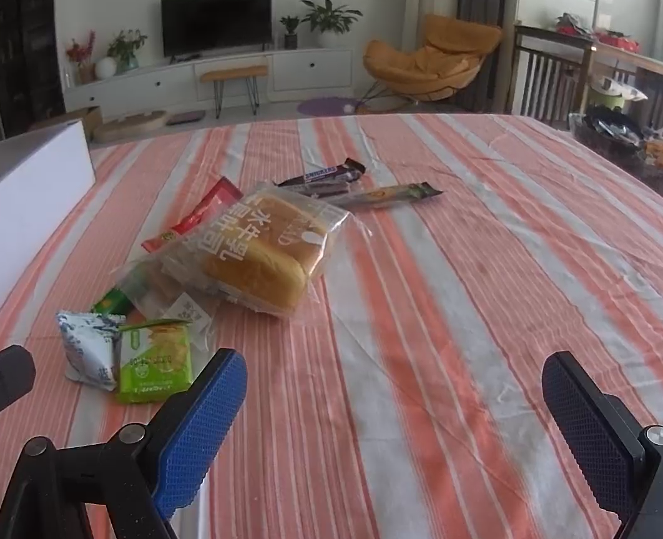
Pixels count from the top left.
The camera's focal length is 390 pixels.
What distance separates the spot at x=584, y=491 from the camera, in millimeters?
152 millimeters
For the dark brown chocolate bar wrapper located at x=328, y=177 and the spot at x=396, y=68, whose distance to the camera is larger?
The spot at x=396, y=68
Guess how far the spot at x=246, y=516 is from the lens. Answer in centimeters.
16.5 centimeters
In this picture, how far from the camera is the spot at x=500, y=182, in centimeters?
45.2 centimeters
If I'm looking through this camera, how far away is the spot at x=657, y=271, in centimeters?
29.0 centimeters
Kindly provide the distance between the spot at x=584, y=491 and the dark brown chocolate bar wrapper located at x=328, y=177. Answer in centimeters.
38.7 centimeters
